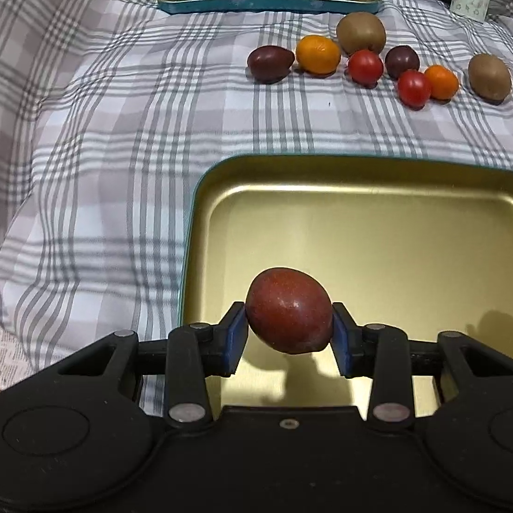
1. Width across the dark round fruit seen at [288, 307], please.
The span of the dark round fruit seen at [288, 307] from edge to edge is 3.4 cm.
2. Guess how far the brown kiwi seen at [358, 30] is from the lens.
The brown kiwi seen at [358, 30] lies at roughly 31.3 cm from the camera.
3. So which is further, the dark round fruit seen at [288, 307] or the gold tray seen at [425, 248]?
Comparing the dark round fruit seen at [288, 307] with the gold tray seen at [425, 248], the object at greater depth is the gold tray.
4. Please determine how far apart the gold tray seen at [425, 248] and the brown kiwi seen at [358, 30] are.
distance from the gold tray seen at [425, 248] to the brown kiwi seen at [358, 30] is roughly 23.1 cm
